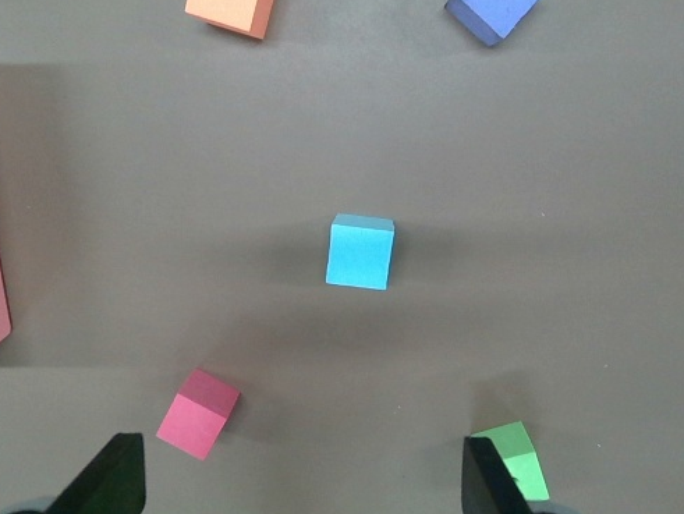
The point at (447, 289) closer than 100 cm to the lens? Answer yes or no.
yes
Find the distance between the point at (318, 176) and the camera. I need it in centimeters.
It's 56 cm away.
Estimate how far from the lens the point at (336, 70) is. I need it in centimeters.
53 cm from the camera.
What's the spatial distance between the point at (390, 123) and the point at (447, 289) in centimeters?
Estimated: 19 cm.
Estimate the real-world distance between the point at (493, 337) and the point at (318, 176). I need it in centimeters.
Close to 26 cm.
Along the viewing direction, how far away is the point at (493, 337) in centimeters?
That's 59 cm.
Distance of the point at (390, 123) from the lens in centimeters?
Maybe 54 cm.
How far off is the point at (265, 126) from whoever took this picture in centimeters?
It's about 55 cm away.
